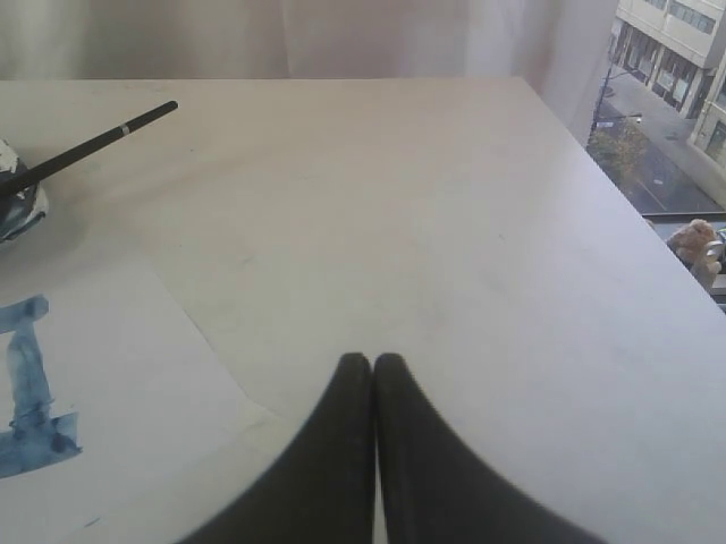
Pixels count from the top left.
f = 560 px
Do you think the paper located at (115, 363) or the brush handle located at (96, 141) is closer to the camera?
The paper is nearer the lens.

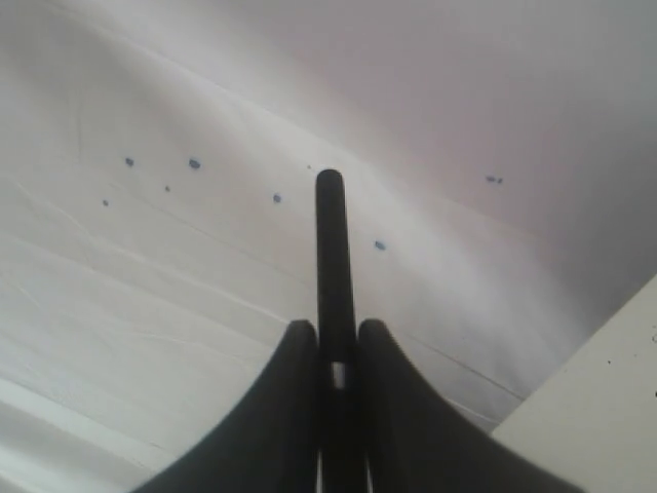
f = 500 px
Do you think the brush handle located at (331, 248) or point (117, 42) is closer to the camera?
The brush handle located at (331, 248) is nearer the lens.

